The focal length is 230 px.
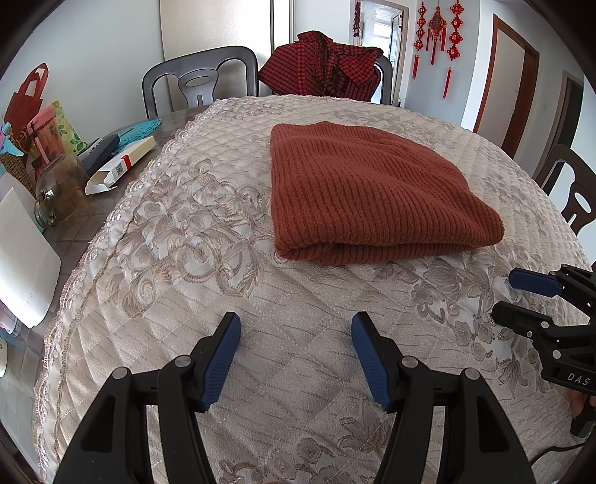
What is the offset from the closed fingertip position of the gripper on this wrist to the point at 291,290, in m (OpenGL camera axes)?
(-0.001, 0.014, -0.005)

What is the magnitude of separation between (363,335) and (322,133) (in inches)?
8.60

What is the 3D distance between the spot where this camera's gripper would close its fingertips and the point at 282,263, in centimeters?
3.6

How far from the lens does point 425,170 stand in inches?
6.21

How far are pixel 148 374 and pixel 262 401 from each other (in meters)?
0.055

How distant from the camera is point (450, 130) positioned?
38.4 cm

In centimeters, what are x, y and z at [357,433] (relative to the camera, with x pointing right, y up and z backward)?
(3.0, -8.5, -8.3)

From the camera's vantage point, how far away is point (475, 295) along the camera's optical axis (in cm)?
13.1

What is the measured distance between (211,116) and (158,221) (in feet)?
1.050

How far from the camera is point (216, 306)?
128 mm

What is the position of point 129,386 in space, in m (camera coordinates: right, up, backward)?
(-0.056, -0.044, -0.054)

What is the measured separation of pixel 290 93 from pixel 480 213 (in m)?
0.754

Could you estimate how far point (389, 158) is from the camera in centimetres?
16.4

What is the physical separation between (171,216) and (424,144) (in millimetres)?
373

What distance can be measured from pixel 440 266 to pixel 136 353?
216mm

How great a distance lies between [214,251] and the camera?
15.4 centimetres

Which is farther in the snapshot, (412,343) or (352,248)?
(352,248)

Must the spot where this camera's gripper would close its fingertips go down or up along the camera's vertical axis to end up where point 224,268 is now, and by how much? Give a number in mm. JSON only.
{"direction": "up", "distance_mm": 27}

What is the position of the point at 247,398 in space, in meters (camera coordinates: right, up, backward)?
(-0.023, -0.070, -0.095)

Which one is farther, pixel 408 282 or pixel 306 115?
pixel 306 115

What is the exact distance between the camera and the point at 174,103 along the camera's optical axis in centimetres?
83.9

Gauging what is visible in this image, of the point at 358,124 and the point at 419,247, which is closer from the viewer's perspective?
the point at 419,247

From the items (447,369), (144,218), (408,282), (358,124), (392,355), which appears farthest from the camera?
(358,124)

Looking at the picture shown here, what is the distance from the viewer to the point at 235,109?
397 mm

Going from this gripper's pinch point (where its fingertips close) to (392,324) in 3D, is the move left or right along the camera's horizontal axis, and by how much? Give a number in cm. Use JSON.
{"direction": "right", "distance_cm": 5.7}

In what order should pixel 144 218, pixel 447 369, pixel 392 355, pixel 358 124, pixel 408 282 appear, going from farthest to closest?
pixel 358 124 → pixel 144 218 → pixel 408 282 → pixel 447 369 → pixel 392 355

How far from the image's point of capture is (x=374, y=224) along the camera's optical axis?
12.4cm
